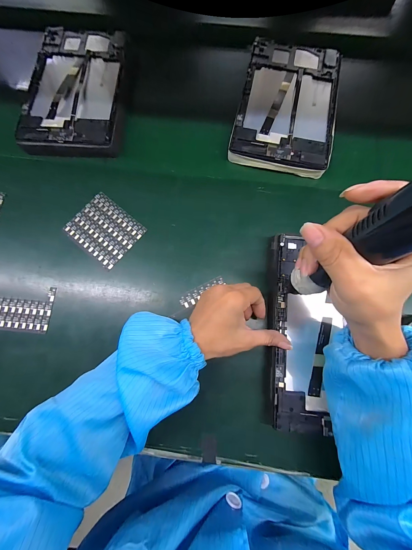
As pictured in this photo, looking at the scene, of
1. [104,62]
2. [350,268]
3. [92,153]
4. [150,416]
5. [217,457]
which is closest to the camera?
[350,268]

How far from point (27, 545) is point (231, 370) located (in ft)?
0.723

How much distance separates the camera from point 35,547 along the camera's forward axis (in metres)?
0.153

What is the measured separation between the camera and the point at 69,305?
304 millimetres

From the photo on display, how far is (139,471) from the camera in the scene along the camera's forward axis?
1.175ft

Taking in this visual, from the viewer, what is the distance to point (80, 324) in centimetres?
30.4

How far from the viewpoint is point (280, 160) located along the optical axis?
33.4cm

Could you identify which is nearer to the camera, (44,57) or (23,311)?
(23,311)

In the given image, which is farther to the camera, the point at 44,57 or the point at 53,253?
the point at 44,57

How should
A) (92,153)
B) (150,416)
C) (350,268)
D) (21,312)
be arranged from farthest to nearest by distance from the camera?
(92,153)
(21,312)
(150,416)
(350,268)

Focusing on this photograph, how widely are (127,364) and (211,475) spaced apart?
0.849 feet

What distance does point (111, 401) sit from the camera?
224 millimetres

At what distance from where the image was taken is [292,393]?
261mm

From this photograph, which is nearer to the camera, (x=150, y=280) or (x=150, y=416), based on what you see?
(x=150, y=416)

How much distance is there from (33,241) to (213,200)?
0.280 metres

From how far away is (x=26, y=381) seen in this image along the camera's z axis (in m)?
0.292

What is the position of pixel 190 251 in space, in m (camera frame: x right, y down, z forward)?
(-0.024, -0.036, 0.329)

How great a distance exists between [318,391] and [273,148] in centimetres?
34.5

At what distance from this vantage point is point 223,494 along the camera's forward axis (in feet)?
0.898

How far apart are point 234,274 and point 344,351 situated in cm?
16.9

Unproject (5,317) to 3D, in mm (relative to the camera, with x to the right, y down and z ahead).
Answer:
(-276, 58, 299)

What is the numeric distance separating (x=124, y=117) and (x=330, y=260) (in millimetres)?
426

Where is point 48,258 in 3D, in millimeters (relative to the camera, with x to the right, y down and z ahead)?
(-234, -25, 320)
